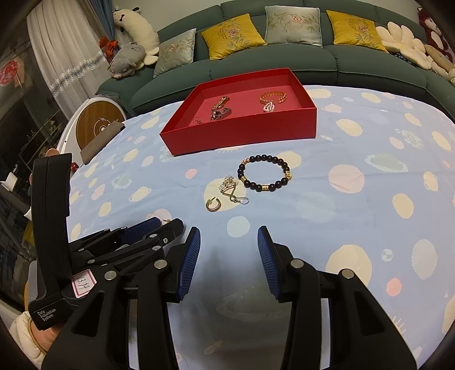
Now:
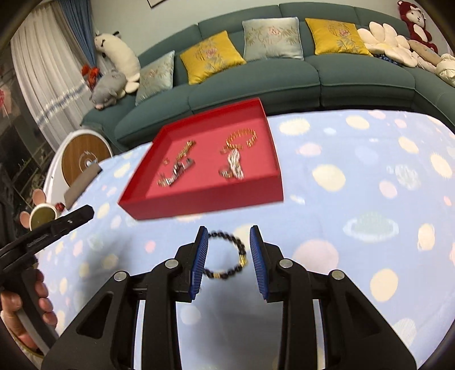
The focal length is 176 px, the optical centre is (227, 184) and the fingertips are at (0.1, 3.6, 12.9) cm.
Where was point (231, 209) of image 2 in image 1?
[272, 140]
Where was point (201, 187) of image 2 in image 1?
[248, 116]
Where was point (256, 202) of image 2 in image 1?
[292, 137]
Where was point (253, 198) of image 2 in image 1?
[292, 130]
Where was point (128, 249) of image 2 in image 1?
[165, 180]
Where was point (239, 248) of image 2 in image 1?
[283, 166]
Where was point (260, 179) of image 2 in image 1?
[300, 111]
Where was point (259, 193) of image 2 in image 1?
[298, 125]
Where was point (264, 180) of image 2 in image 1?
[303, 112]
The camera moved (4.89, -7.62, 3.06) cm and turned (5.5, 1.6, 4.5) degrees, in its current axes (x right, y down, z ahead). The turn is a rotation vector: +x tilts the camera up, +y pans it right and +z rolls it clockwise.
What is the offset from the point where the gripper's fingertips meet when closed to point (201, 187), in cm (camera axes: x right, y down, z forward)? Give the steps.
Same point in image 1: (248, 116)
Lens distortion: too large to triangulate
Estimated depth ~ 19.4 cm
Right of the camera = (x - centre x) * depth / focal length = (201 - 227) * 19.4 / 176 = -2.9 cm
Down from the camera = (y - centre y) * depth / focal length = (187 - 184) * 19.4 / 176 = 0.3 cm
Offset = (right, down, depth) - fingertips = (-2.9, 0.3, 19.4) - (0.1, 3.6, 12.9) = (-3.0, -3.3, 6.5) cm
Between the fingers? no
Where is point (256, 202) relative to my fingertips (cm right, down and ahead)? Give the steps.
Same point in image 1: (292, 137)
Lens distortion: too large to triangulate
Estimated depth ~ 20.7 cm
Right of the camera = (x - centre x) * depth / focal length = (256 - 227) * 20.7 / 176 = 3.4 cm
Down from the camera = (y - centre y) * depth / focal length = (202 - 184) * 20.7 / 176 = 2.1 cm
Offset = (right, down, depth) - fingertips = (3.4, 2.1, 20.7) - (0.1, 3.6, 12.9) = (3.3, -1.5, 7.8) cm
Between the fingers? no
